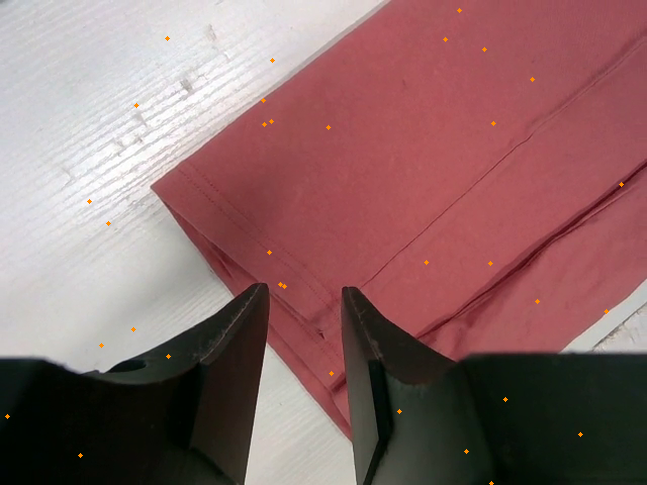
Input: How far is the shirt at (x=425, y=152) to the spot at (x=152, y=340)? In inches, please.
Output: About 7.9 inches.
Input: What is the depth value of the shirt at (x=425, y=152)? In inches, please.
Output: About 9.7 inches.
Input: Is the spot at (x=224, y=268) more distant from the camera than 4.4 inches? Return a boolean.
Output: True
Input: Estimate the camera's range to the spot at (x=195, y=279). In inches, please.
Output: About 9.0 inches.
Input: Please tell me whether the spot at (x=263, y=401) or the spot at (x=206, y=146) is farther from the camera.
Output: The spot at (x=263, y=401).
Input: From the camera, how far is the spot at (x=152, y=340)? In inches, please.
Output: About 9.1 inches.
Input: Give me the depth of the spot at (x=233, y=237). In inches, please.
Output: About 8.7 inches.
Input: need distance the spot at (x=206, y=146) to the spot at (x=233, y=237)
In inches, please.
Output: About 2.0 inches.
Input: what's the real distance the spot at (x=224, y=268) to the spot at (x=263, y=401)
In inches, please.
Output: About 3.7 inches.
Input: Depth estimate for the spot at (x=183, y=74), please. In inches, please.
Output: About 8.1 inches.
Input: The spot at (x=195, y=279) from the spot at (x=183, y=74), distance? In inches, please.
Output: About 4.4 inches.
